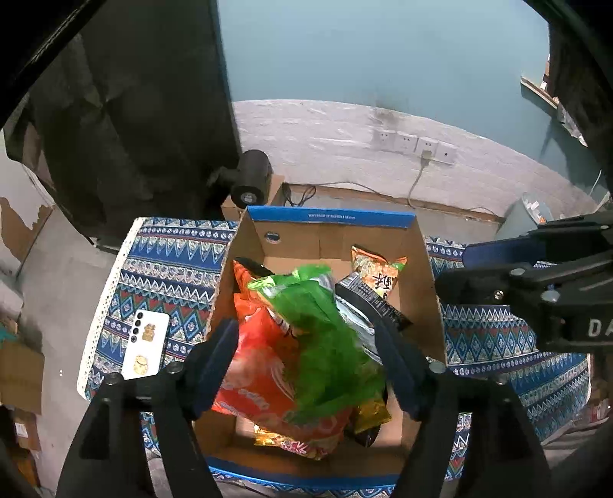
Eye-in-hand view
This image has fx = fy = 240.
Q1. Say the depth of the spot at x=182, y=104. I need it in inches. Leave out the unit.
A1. 17.4

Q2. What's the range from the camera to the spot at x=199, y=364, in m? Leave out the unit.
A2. 0.074

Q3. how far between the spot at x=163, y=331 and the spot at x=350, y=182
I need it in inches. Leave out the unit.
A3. 33.9

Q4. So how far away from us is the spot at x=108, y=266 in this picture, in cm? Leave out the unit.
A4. 82.0

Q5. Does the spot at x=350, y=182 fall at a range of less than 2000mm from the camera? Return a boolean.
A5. true

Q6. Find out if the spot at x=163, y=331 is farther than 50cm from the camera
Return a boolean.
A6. false

